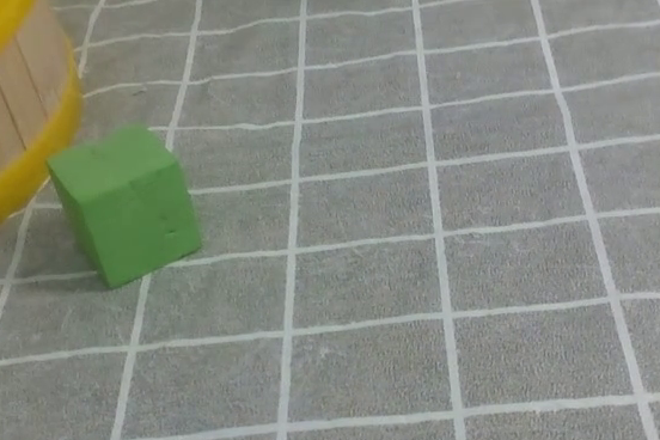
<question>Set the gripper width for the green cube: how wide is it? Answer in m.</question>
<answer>0.038</answer>
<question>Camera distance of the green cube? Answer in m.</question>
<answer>0.340</answer>
